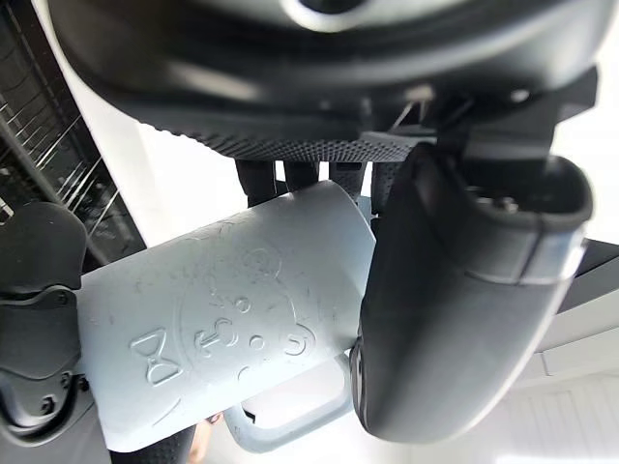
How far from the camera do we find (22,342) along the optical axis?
67 mm

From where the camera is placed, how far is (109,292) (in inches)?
3.28

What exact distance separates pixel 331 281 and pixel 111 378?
6.6cm

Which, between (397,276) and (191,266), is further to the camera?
(191,266)

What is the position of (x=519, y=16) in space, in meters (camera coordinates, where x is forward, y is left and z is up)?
(0.036, -0.025, 0.029)

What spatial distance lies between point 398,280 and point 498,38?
40 millimetres

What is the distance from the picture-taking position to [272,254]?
0.294 ft

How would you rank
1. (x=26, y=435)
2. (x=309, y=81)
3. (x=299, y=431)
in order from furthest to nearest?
(x=299, y=431)
(x=26, y=435)
(x=309, y=81)

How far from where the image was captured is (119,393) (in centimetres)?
7.8

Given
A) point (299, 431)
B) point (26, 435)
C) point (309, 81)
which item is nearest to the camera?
point (309, 81)

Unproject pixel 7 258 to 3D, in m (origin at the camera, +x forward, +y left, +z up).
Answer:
(0.069, 0.077, -0.004)

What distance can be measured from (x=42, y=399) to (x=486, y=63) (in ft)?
0.38

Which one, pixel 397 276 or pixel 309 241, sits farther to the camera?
pixel 309 241

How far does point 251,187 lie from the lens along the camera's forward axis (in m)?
0.12

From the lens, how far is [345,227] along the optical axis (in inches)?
3.69

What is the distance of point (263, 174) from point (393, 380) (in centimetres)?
8.3

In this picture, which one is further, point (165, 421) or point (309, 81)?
point (165, 421)

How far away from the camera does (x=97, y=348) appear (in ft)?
0.26

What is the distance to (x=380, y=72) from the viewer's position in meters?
0.04

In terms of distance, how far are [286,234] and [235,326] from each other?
3.1 cm

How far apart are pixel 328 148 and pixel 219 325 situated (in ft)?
0.19

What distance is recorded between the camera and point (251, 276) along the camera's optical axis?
0.09 metres

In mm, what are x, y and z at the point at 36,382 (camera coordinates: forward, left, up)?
(68, 69, -33)
